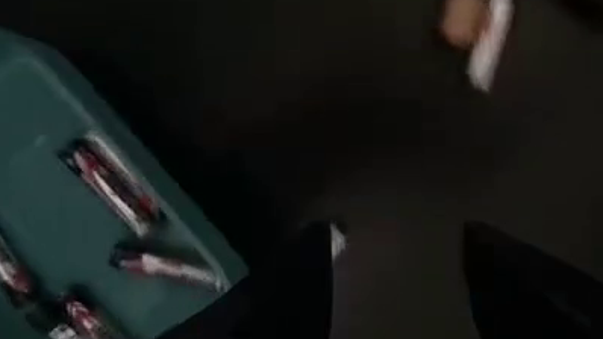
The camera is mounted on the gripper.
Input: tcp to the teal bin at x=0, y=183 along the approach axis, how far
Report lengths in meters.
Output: around 0.073 meters
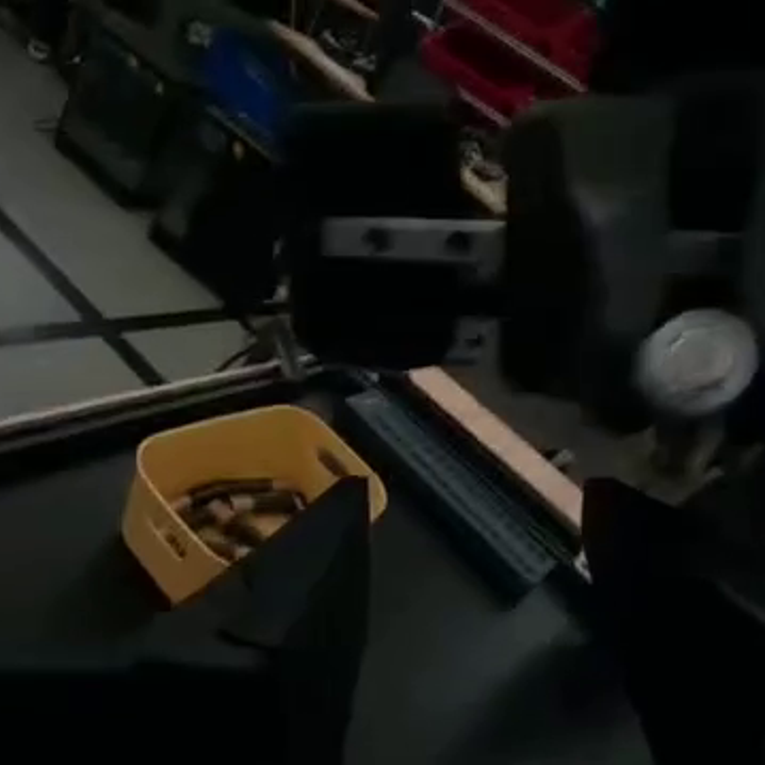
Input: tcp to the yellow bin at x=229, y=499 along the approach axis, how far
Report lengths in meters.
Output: around 0.300 meters
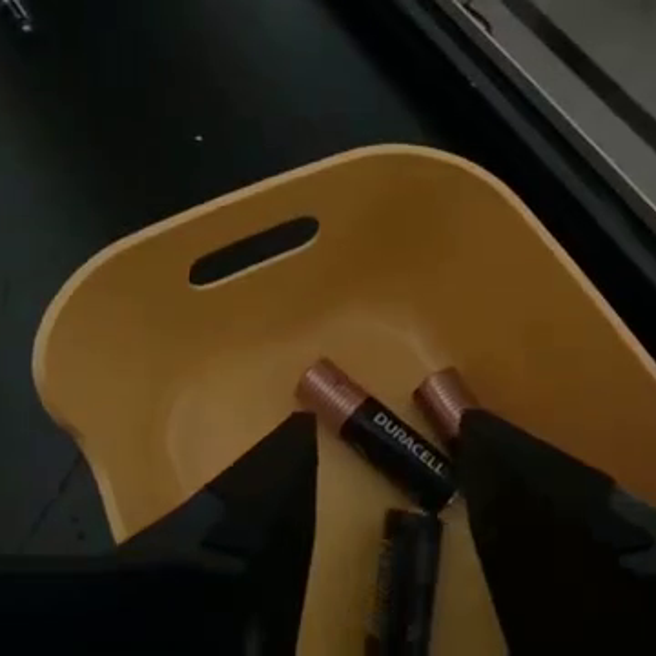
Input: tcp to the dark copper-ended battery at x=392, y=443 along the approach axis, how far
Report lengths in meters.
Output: around 0.036 meters
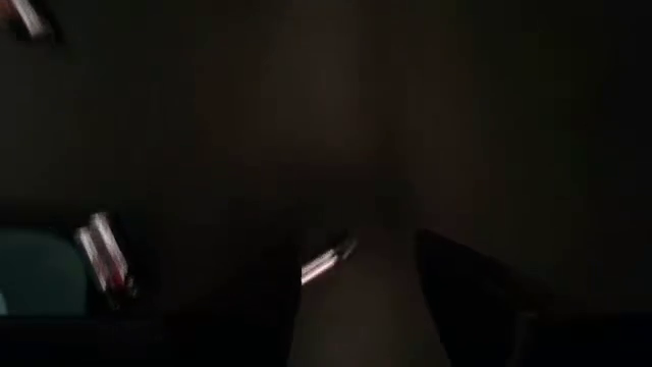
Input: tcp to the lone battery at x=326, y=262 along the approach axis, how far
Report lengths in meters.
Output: around 0.056 meters
